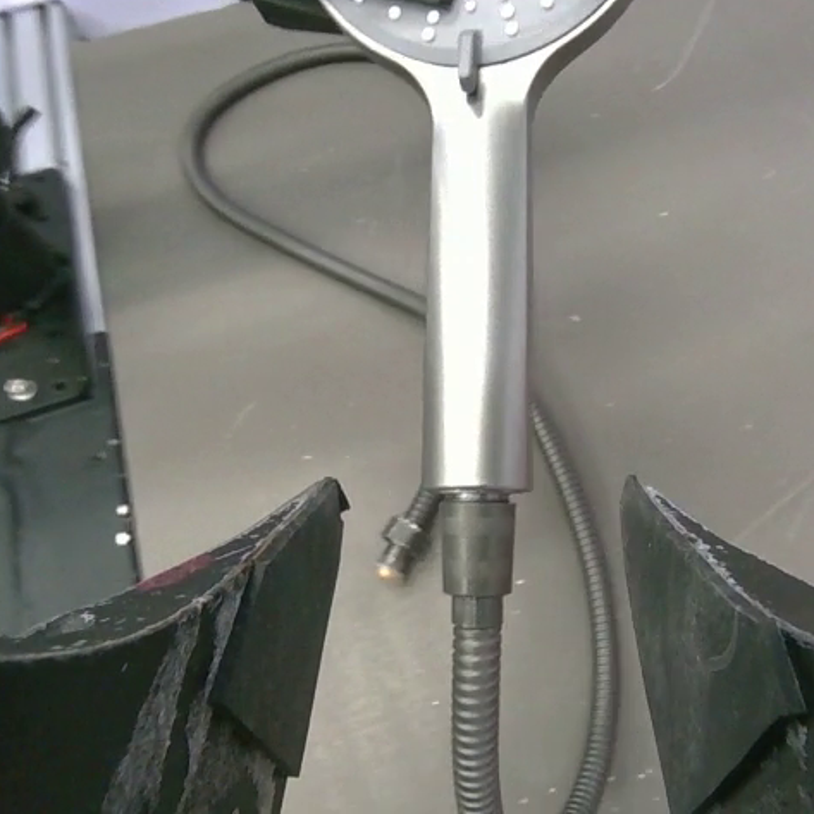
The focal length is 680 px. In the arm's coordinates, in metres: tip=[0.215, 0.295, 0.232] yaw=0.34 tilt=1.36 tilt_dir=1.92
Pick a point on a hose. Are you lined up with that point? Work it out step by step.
Hose: at (475, 680)
Going straight down, the gripper lands at: (489, 547)
Offset right in the image ~ -0.003 m
Offset up in the image ~ -0.034 m
Image right, in the arm's axes = (cos(yaw), sin(yaw)) = (cos(0.34), sin(0.34)) = (0.943, 0.333)
Image up, in the arm's axes = (-sin(yaw), cos(yaw)) = (-0.333, 0.943)
Move = offset right * image right + offset up * image up = -0.003 * (0.943, 0.333) + (-0.034) * (-0.333, 0.943) = (0.008, -0.033) m
New position = tip + move = (0.215, 0.295) + (0.008, -0.033) = (0.223, 0.262) m
Length of the move = sqrt(0.008**2 + (-0.033)**2) = 0.034 m
Lined up (within 0.02 m)? 0.034 >= 0.02, so no
